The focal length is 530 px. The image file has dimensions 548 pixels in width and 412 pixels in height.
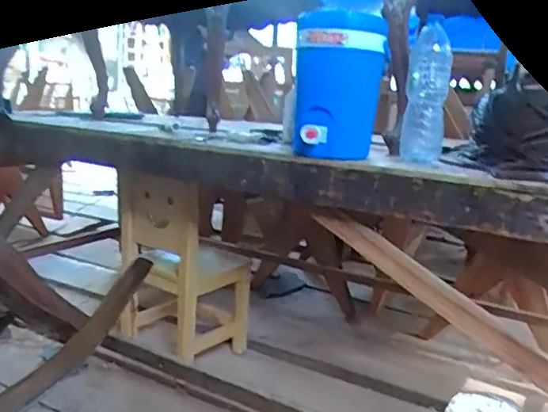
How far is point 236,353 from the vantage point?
1.716m

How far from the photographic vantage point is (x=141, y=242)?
1.775 m

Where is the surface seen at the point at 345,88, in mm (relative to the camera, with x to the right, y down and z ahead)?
(137, -225, 1020)

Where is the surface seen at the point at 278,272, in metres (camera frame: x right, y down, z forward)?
(0.019, 0.295, 2.354)

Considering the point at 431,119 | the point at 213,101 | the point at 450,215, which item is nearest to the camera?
the point at 450,215

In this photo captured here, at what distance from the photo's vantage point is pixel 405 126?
1.089 meters

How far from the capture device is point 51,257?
220.5 centimetres

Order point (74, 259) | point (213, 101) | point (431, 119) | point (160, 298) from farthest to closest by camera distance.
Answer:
point (74, 259), point (160, 298), point (213, 101), point (431, 119)

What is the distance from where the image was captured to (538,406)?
60.36 inches

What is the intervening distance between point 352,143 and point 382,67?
0.154m

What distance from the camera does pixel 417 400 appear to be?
157.0 centimetres

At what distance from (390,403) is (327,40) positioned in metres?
1.047

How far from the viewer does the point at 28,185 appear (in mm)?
1676

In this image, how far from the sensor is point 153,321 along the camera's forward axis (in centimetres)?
184.3

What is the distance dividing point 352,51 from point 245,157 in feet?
1.093

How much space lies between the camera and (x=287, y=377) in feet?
5.299

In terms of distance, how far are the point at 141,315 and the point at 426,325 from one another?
41.20 inches

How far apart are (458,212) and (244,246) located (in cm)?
158.4

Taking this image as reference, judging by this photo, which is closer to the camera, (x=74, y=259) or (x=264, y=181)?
(x=264, y=181)

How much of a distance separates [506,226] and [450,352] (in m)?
1.202

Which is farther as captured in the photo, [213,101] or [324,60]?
[213,101]

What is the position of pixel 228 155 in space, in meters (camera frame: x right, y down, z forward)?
(-0.102, -0.113, 1.196)
